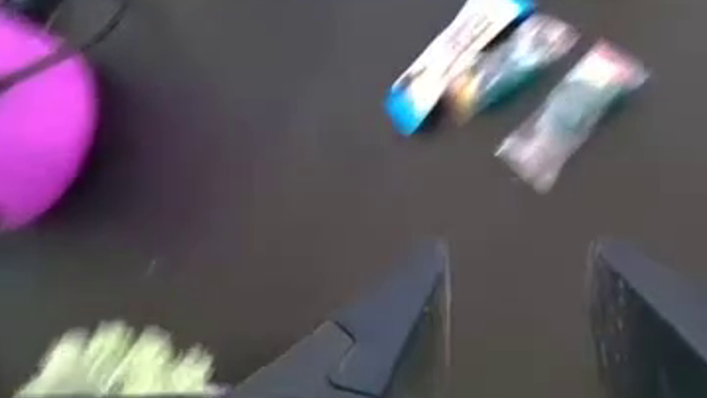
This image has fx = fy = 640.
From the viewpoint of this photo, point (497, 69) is 32.8 cm away.
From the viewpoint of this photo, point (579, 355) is 28.9 cm away.
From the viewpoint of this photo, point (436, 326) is 8.2 cm away.
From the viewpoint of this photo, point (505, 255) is 32.0 cm away.
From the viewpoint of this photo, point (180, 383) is 32.5 cm away.
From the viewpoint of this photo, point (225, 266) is 43.3 cm away.
